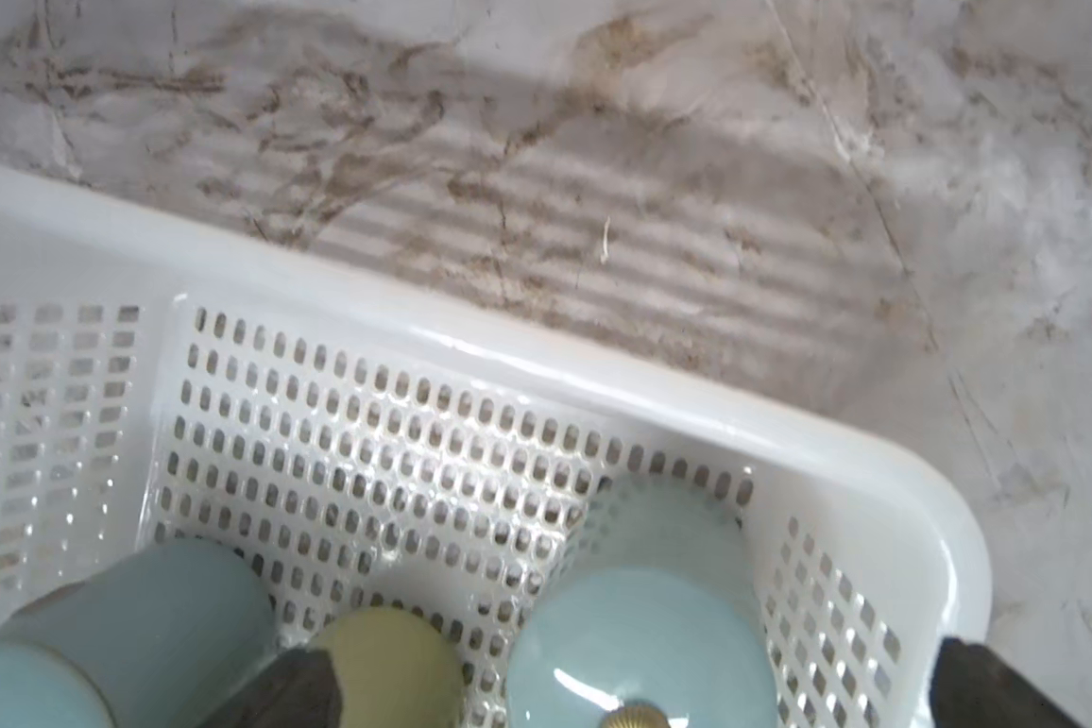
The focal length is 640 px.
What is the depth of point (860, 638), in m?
0.197
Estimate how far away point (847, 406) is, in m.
0.265
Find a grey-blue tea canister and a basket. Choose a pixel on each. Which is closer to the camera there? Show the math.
Grey-blue tea canister: pixel (641, 687), depth: about 17.7 cm
Basket: pixel (61, 377), depth: about 24.7 cm
Comparison: 17.7 < 24.7
Answer: grey-blue tea canister
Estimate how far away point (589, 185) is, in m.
0.267
